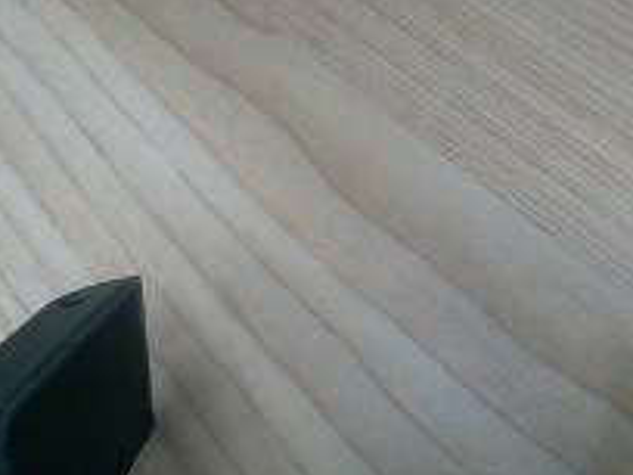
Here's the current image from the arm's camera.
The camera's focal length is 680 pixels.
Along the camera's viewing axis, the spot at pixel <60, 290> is 11.3 cm out.
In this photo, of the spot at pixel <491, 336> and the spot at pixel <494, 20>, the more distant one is the spot at pixel <494, 20>.
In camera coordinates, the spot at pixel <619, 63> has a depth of 13.4 cm.
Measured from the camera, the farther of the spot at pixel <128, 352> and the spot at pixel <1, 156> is the spot at pixel <1, 156>.
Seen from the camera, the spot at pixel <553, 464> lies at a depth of 9.3 cm.
